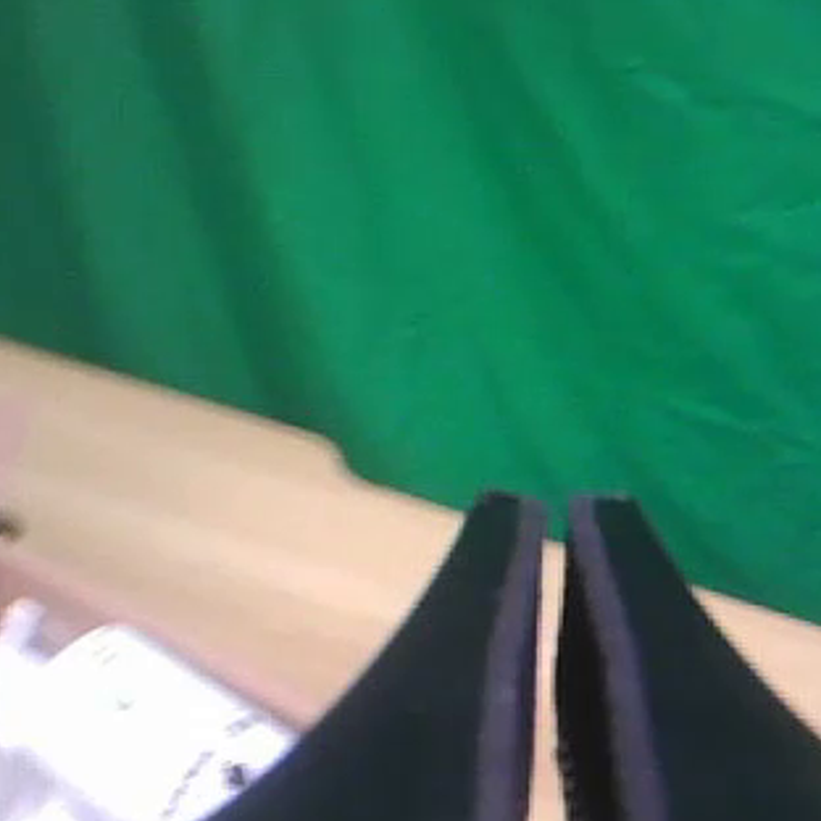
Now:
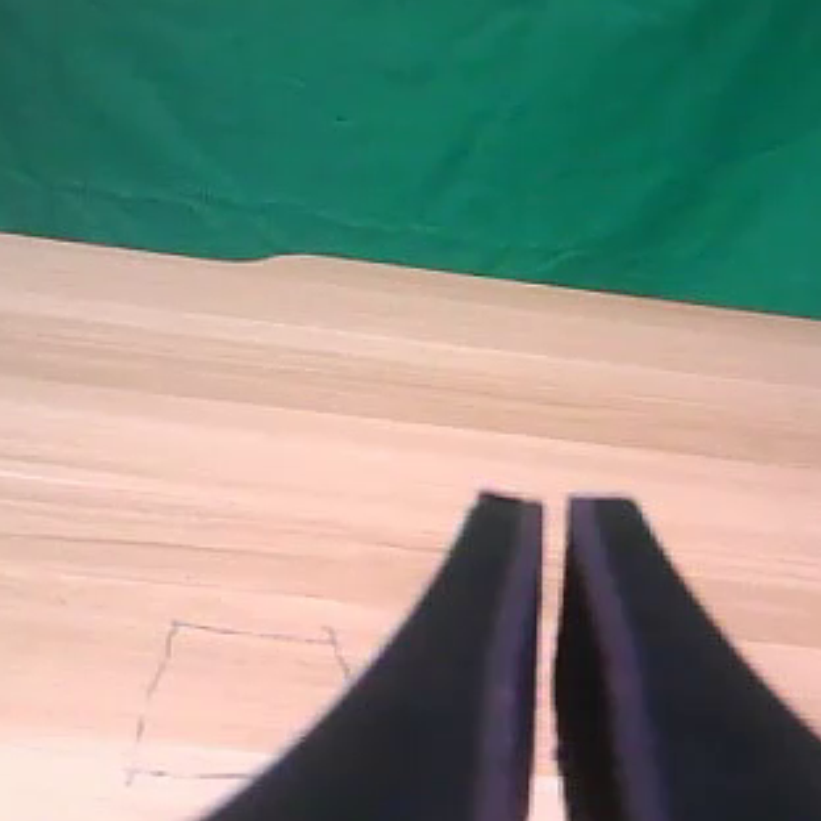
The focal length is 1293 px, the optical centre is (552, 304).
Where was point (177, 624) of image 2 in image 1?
out of view
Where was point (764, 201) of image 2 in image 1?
out of view
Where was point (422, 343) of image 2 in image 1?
out of view
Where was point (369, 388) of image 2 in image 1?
out of view
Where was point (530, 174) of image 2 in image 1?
out of view
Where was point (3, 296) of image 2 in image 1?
hidden
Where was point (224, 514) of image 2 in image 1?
out of view
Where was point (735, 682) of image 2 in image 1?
on the gripper
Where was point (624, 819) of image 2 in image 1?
on the gripper
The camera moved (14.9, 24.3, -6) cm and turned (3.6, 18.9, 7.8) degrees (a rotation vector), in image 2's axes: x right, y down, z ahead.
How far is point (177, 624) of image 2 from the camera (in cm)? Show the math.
Match in image 1: out of view, so can't triangulate
Depth: about 46.9 cm
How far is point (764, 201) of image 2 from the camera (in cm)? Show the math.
Match in image 1: out of view, so can't triangulate
Depth: about 104.1 cm
